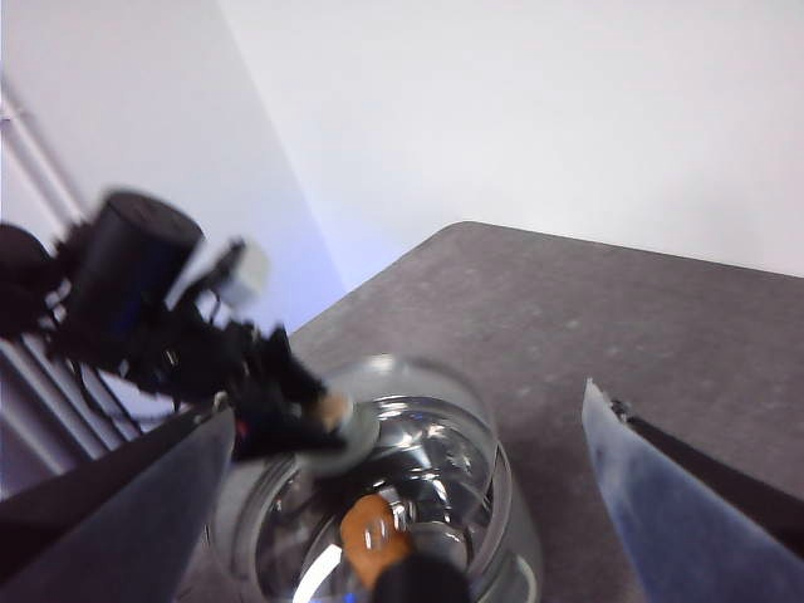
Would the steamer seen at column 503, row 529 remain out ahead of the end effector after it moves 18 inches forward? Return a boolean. false
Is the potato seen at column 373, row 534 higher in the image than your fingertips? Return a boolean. false
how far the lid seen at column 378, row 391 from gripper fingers 40.9 centimetres
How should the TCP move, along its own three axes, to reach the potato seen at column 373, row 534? left: 3.1 centimetres / down: 28.0 centimetres / forward: 25.4 centimetres
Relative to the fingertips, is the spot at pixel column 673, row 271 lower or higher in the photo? higher
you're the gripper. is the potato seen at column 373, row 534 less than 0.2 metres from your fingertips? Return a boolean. false
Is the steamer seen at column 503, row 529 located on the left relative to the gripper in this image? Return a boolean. false
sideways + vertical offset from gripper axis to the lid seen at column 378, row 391 left: 3.1 centimetres / down: 20.3 centimetres
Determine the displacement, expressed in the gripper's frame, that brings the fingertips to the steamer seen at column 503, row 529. right: 6.4 centimetres / down: 22.2 centimetres / forward: 19.7 centimetres
